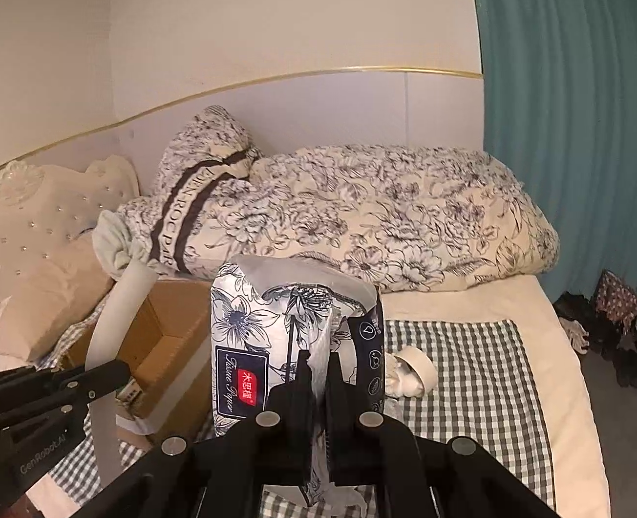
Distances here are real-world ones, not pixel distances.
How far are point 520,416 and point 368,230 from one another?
497 millimetres

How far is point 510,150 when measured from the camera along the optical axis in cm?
107.4

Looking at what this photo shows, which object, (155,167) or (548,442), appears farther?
(155,167)

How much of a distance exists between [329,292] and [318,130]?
127.9cm

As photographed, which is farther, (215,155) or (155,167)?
(155,167)

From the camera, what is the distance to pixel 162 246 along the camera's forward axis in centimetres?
72.6

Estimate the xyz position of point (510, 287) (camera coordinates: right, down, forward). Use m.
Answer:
(0.469, 0.061, 0.626)

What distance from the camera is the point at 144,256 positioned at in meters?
0.825

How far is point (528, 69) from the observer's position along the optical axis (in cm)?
86.0

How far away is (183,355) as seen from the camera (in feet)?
1.202

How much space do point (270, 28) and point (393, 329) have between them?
4.444 feet

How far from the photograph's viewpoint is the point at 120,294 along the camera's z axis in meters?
0.153

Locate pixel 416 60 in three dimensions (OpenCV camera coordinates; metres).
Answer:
(0.399, -0.819, 0.994)

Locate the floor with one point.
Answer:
[633, 450]

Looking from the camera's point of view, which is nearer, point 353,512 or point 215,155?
point 353,512

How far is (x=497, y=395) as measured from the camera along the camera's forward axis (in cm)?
37.9

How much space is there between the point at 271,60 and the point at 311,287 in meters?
1.399

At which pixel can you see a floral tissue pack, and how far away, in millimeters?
(264, 340), 124 millimeters

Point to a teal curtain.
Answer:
(585, 100)

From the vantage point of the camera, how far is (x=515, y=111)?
3.225ft
